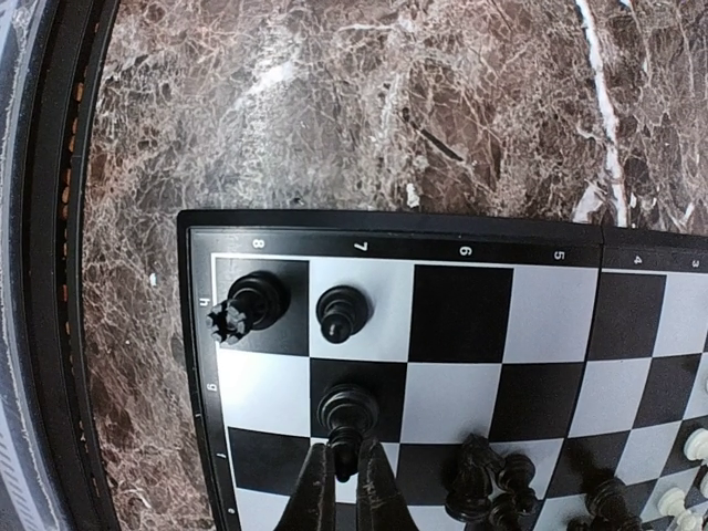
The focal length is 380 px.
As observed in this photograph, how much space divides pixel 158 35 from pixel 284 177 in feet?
0.279

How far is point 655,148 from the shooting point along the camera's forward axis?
110mm

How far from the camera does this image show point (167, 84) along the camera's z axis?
127mm

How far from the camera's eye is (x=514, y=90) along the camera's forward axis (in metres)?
0.115

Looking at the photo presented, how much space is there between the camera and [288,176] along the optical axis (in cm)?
12.8

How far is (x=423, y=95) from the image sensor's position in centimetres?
11.9

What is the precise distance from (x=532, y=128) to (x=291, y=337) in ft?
0.359

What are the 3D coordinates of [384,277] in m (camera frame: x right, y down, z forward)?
(0.012, 0.003, 0.114)

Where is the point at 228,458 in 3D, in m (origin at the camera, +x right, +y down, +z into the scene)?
(-0.045, 0.075, 0.130)

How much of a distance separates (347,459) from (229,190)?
0.097 metres

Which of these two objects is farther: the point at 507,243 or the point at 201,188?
the point at 201,188

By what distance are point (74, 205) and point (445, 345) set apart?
16.3 cm

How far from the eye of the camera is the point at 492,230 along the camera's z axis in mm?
108

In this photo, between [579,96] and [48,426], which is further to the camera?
[48,426]

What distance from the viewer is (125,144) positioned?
13.2cm

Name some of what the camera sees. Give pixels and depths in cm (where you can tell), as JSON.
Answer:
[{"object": "black rook", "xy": [252, 303]}, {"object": "black pawn", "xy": [347, 418], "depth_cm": 10.8}]

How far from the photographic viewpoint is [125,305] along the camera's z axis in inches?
5.64
